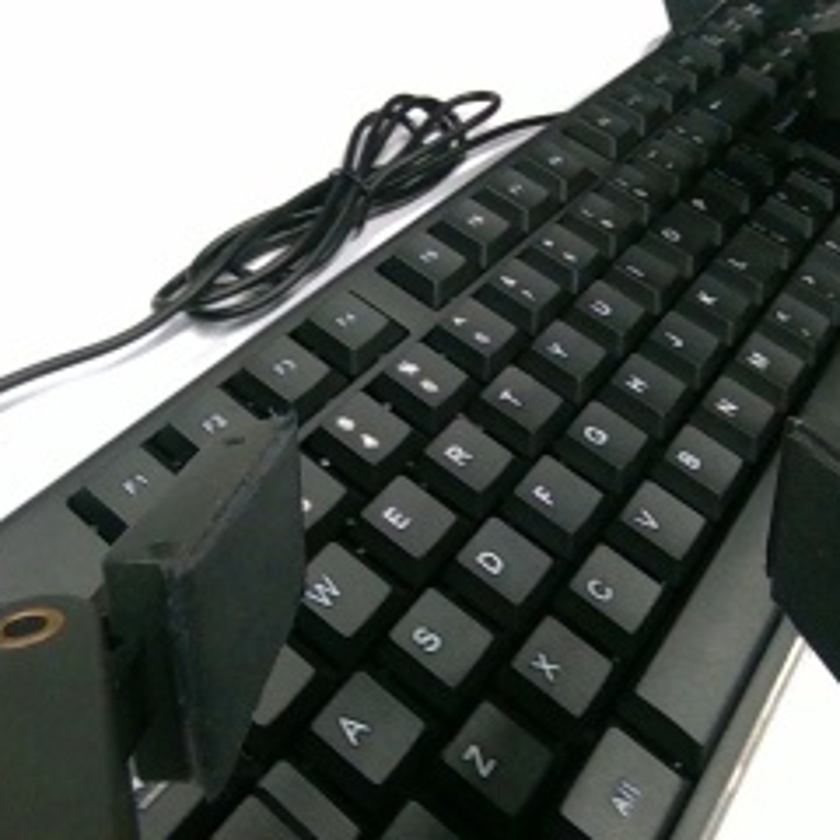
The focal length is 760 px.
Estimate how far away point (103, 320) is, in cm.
18.7
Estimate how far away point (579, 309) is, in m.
0.183
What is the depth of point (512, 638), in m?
0.137
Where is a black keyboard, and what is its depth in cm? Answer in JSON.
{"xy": [687, 281], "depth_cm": 20.1}
